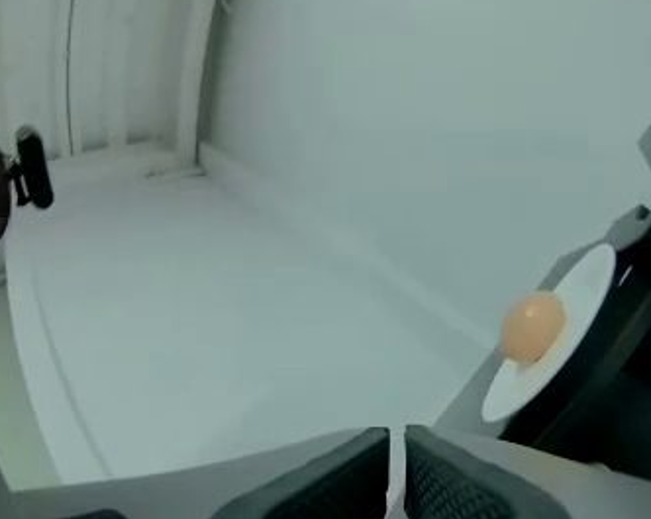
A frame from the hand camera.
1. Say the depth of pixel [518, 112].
Around 0.585 meters.
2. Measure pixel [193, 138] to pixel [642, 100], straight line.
Around 1.827 meters.
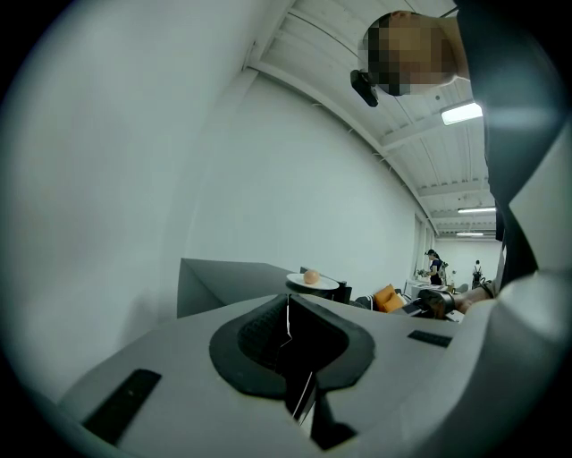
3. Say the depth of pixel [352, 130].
Around 1.420 meters.
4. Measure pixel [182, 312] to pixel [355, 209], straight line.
Around 1.542 meters.
